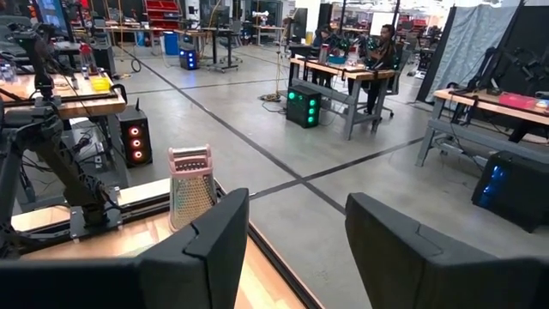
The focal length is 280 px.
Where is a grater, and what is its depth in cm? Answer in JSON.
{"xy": [193, 197], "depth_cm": 78.2}
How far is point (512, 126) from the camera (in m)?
2.62
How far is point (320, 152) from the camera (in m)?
3.24
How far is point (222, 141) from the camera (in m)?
3.31
